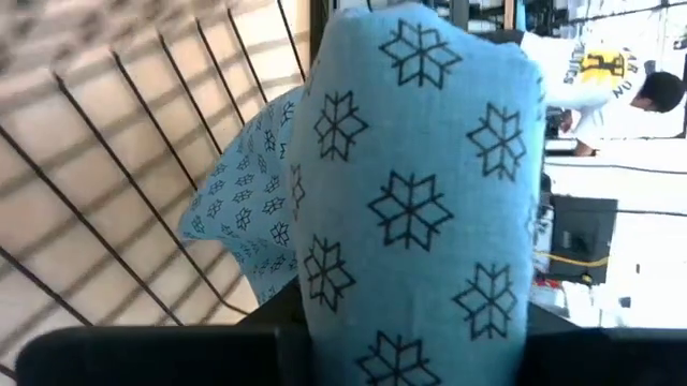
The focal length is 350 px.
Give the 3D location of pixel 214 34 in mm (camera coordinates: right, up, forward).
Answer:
(-87, 106, 226)

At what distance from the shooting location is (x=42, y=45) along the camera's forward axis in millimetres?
149

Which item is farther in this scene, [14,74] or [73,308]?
[73,308]

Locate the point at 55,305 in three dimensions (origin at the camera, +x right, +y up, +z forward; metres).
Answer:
(-0.131, -0.049, 0.155)

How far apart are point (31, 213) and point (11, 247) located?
1.5 cm

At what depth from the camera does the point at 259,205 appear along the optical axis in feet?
0.43

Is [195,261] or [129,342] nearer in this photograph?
[129,342]

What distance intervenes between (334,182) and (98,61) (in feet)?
0.57

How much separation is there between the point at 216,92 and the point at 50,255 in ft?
0.43

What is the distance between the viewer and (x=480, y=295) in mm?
50

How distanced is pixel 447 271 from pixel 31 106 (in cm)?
18.3

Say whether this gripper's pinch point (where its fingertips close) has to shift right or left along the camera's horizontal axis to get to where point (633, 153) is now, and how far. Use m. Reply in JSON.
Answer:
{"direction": "right", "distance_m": 1.790}

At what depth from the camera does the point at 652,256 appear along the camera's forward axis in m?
2.15

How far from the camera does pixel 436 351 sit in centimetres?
5.0

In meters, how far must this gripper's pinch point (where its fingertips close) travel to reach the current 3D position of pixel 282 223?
0.04

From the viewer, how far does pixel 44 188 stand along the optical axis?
15.0 cm

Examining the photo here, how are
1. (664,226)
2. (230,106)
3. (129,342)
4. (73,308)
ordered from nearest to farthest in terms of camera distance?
1. (129,342)
2. (73,308)
3. (230,106)
4. (664,226)

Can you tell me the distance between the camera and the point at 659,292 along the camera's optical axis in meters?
2.13

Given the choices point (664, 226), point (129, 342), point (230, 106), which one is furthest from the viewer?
point (664, 226)

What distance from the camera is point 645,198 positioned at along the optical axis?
7.191 feet

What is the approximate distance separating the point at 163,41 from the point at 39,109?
76 millimetres

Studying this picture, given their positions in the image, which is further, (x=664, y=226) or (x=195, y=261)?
(x=664, y=226)

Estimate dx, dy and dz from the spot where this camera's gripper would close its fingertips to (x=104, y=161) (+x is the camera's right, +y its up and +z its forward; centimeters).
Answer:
(-13.0, 3.6, 6.2)

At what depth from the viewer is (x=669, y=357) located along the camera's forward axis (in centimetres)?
3.4

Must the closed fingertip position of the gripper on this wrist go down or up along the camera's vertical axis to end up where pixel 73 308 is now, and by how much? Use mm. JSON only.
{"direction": "down", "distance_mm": 34}

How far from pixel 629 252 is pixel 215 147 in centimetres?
275.7

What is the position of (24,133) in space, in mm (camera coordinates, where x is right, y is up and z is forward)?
(-134, 27, 144)
